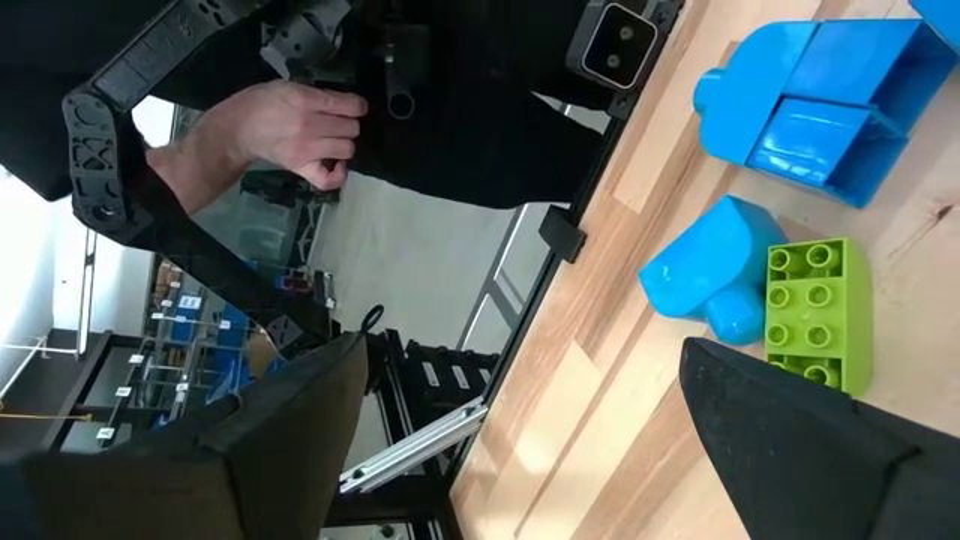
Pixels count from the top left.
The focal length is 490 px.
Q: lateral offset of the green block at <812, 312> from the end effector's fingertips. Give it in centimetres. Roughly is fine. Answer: right 12
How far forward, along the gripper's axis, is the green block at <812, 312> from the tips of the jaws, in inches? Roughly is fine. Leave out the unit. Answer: 3
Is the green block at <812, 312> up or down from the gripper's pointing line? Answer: down
